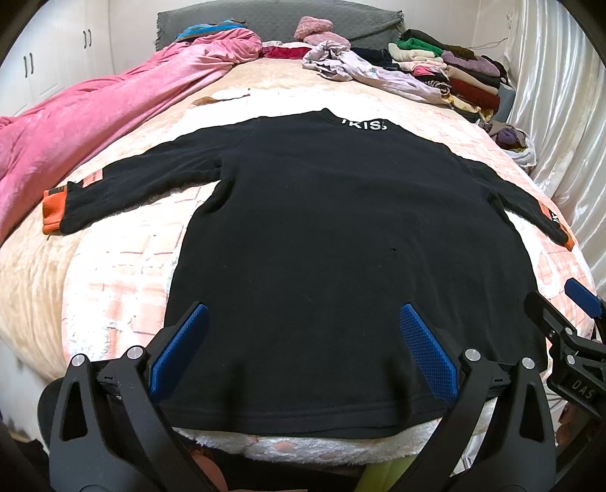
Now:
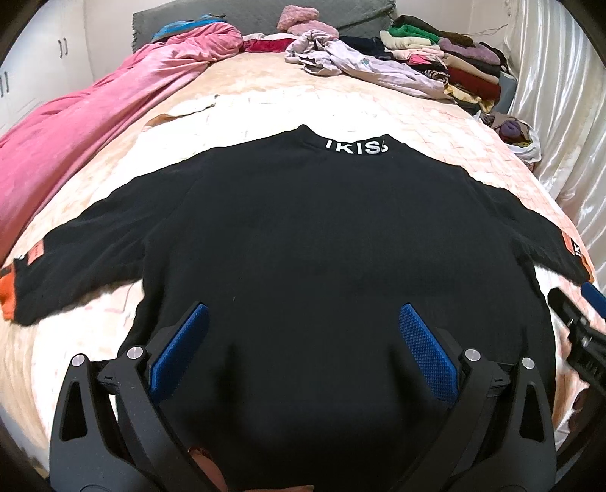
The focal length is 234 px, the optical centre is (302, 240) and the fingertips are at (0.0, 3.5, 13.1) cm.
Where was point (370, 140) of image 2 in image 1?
[374, 120]
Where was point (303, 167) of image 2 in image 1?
[325, 133]
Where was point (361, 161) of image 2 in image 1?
[367, 134]
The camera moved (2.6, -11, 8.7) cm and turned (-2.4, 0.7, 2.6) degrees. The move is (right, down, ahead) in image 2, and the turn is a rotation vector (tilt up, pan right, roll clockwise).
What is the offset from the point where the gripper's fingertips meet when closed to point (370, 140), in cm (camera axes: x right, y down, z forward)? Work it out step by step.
Match in image 1: (374, 120)
Lens distortion: too large to triangulate
Estimated depth ≈ 28.8 cm
Right of the camera ≈ 9.3 cm
Down from the camera ≈ -13.7 cm
Offset = (right, down, depth) − fingertips = (9.3, -13.7, 28.8) − (0.0, 3.5, 13.1) = (9.3, -17.2, 15.7) cm
Between the fingers? no
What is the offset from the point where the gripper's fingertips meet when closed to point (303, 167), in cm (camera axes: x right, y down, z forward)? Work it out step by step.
Match in image 1: (325, 133)
Lens distortion: too large to triangulate
Estimated depth ≈ 25.2 cm
Right of the camera ≈ 0.1 cm
Down from the camera ≈ -8.2 cm
Offset = (right, down, depth) − fingertips = (0.1, -8.2, 25.2) − (0.0, 3.5, 13.1) = (0.1, -11.7, 12.1) cm
Between the fingers? no
